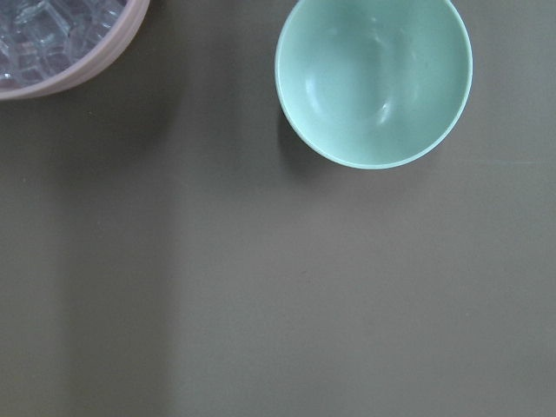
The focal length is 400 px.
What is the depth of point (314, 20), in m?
0.29
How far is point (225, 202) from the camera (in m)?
0.34
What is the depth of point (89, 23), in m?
0.26
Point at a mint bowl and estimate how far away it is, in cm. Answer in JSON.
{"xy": [373, 78], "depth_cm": 32.6}
